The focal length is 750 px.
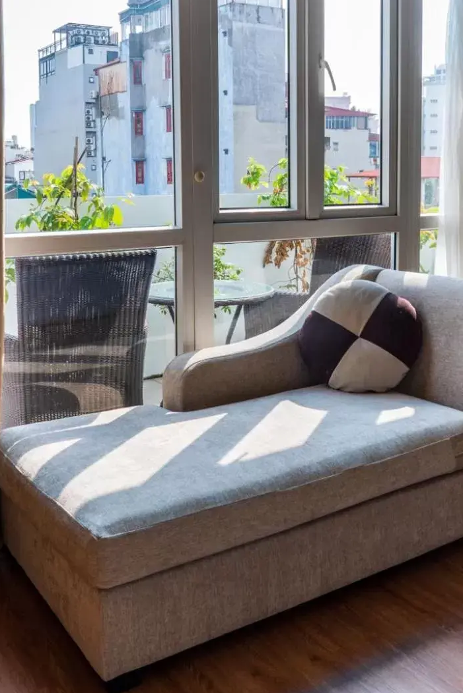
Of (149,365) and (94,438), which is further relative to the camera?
(149,365)

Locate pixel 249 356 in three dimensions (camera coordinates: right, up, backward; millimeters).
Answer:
(59, -32, -2537)

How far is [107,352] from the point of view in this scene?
2.66 m

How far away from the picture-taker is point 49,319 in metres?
2.51

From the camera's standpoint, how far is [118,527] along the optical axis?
5.30 ft

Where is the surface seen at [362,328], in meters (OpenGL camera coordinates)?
(0.44, 0.06, -2.53)

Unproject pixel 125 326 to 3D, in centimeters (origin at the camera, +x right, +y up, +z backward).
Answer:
(-38, 7, -268)

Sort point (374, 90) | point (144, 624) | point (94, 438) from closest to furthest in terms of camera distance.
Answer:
point (144, 624), point (94, 438), point (374, 90)

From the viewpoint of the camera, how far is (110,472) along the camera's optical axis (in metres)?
1.86

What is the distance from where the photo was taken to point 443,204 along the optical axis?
350 centimetres

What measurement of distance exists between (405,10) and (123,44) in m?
1.43

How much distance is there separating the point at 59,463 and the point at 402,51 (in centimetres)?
247

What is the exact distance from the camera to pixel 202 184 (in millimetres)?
2783

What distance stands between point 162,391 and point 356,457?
806 mm

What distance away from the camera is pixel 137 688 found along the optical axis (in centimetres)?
174

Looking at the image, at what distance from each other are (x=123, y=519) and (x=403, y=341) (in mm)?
1244

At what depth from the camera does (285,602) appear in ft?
6.34

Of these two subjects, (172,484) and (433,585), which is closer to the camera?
(172,484)

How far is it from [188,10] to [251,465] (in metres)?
1.69

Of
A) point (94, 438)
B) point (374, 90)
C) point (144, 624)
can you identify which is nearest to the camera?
point (144, 624)

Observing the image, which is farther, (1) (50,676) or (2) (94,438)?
(2) (94,438)

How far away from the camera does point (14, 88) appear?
2.40 metres

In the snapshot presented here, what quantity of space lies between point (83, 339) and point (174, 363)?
0.34 meters
